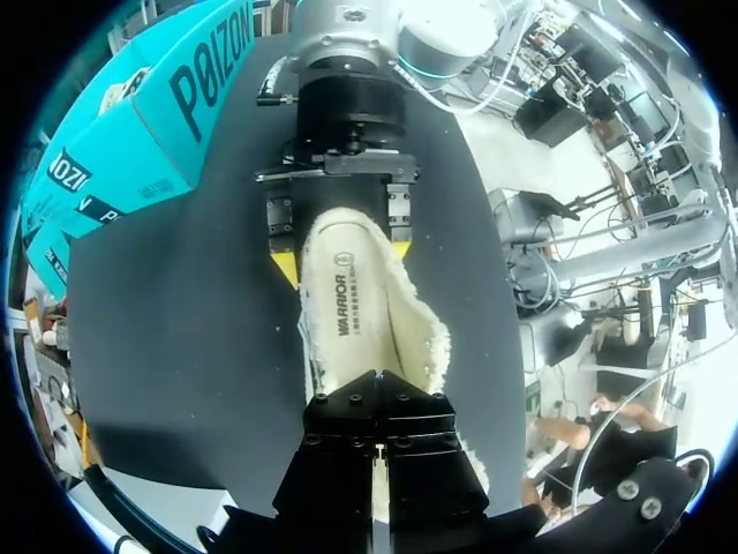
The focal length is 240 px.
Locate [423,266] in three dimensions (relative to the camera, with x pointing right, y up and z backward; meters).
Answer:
(0.044, 0.022, -0.253)

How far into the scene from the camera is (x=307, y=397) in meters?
0.20

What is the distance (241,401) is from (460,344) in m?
0.23

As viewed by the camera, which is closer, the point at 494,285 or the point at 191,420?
the point at 191,420

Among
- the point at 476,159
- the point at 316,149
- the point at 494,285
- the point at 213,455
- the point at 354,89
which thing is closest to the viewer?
the point at 354,89

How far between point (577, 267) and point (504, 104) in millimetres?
1439

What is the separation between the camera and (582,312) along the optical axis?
35.63 inches

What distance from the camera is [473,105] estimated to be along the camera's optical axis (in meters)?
1.33

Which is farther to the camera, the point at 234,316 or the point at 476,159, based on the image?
the point at 476,159

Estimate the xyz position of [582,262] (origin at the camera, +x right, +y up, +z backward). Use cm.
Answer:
(77.6, 9.6, -70.4)

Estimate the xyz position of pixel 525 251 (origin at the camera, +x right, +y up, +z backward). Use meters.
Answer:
(0.562, 0.142, -0.834)

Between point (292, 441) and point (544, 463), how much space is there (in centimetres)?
189.0

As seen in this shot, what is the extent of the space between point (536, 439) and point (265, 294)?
1717 mm

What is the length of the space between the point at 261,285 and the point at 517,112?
2.24m

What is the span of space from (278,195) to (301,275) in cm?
6.6

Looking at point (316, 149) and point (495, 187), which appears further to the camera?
point (495, 187)

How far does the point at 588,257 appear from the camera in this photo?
67.9cm

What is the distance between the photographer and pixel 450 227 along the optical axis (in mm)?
268

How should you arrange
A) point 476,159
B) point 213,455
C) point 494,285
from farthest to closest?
1. point 476,159
2. point 494,285
3. point 213,455

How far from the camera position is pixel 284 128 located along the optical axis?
236 millimetres

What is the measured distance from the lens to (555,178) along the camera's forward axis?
4.884 ft

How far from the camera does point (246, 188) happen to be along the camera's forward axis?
0.22 meters

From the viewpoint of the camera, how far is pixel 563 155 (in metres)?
1.62
